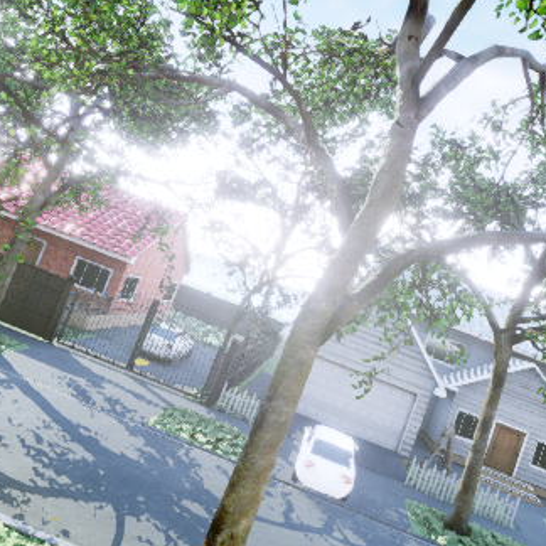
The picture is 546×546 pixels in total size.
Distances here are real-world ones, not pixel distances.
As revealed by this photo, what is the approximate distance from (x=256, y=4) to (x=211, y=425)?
1422cm

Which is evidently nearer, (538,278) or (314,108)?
(314,108)

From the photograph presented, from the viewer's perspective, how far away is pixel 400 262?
7.37 metres

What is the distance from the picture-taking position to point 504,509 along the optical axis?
750 inches

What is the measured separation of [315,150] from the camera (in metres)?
8.48

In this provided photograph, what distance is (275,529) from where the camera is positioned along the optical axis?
1261cm

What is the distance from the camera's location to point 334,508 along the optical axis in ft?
50.3

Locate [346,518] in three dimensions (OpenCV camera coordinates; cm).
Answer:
(206, 663, 1486)

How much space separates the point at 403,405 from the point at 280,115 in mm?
15511

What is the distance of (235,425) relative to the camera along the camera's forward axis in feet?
63.4

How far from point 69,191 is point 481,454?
59.6ft

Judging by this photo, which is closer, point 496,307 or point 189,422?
point 189,422

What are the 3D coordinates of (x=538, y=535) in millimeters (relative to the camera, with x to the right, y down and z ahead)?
(9677, 9449, 19279)

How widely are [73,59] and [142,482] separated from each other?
899cm

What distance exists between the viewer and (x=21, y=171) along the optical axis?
993 cm

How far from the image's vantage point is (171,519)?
11.4m

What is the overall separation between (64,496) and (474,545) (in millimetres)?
11846

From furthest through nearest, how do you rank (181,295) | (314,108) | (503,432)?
(181,295) → (503,432) → (314,108)

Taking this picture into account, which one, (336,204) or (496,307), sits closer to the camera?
(336,204)

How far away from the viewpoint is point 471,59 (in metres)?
8.18

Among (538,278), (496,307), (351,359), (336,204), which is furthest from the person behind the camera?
(496,307)

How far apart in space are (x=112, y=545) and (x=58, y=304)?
13.1 metres

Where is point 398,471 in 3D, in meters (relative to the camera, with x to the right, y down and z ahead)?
(4.77, 7.35, 20.19)
